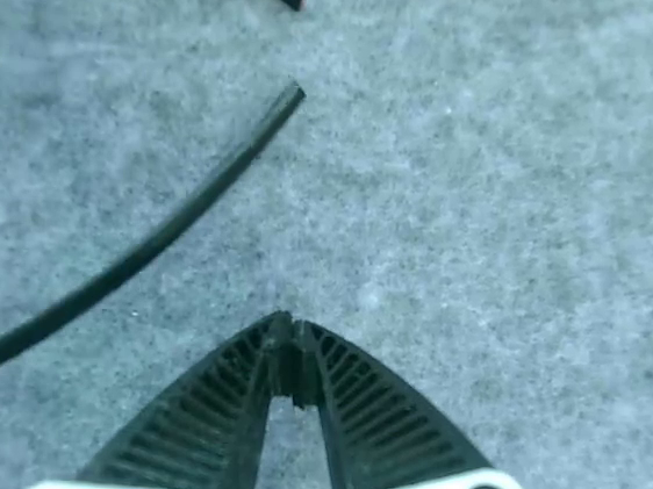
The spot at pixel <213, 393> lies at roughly 10 centimetres from the camera.
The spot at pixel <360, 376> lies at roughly 10 centimetres from the camera.
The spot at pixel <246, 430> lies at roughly 9 centimetres from the camera.
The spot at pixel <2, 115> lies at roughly 14 centimetres from the camera.
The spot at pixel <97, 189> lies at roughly 14 centimetres from the camera.
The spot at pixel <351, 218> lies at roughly 14 centimetres from the camera.
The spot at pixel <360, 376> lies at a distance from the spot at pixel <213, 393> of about 3 centimetres.
